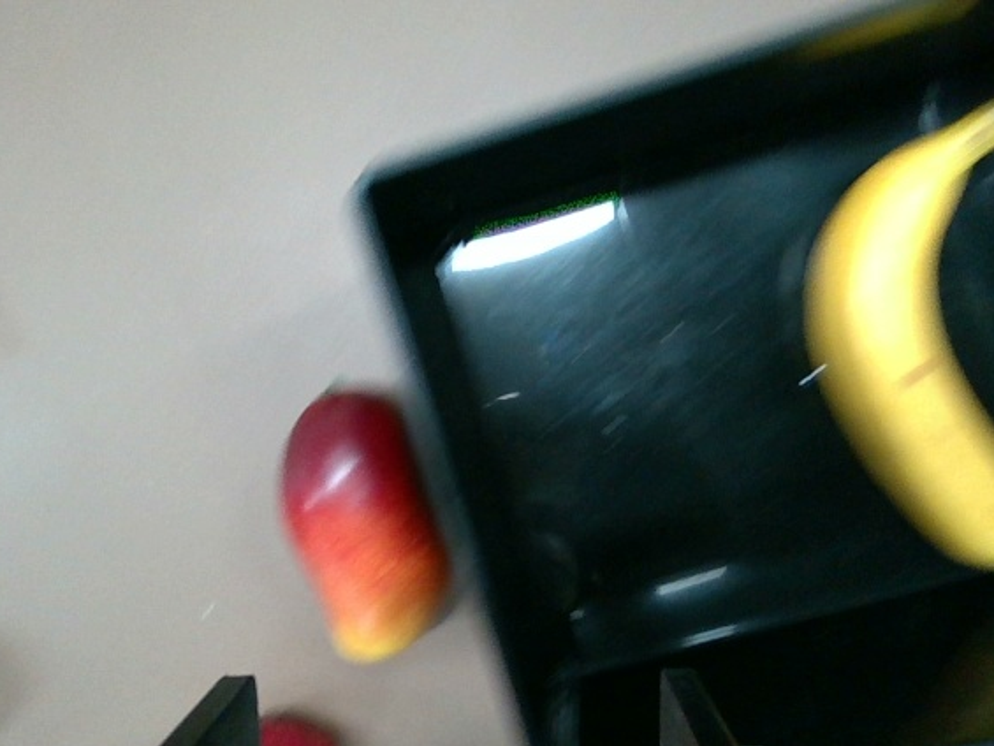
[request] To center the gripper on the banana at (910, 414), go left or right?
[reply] That's right.
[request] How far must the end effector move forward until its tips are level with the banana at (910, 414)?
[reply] Approximately 0.115 m.
